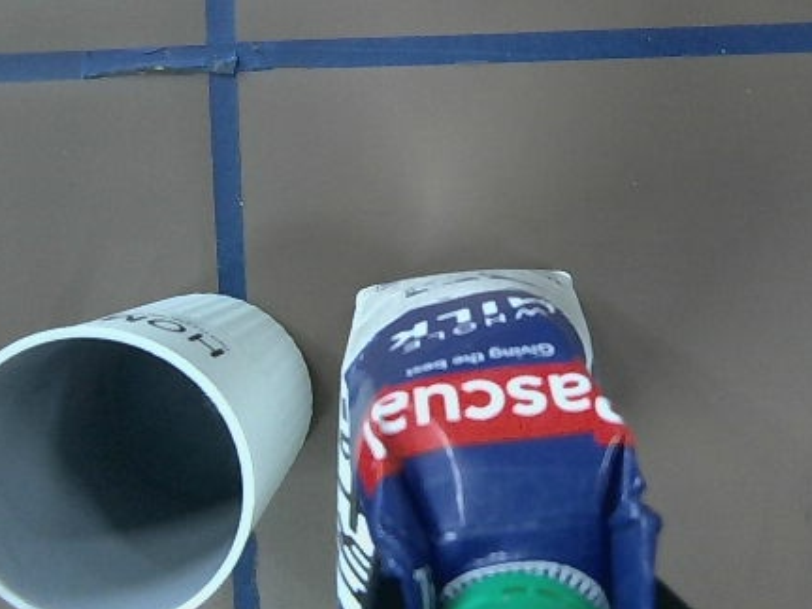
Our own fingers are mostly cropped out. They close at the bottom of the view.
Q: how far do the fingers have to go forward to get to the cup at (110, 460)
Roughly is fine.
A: 14 cm
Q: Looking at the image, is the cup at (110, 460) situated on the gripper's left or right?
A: Left
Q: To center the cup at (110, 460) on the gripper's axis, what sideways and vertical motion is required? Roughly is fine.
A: 13 cm to the left, 2 cm down
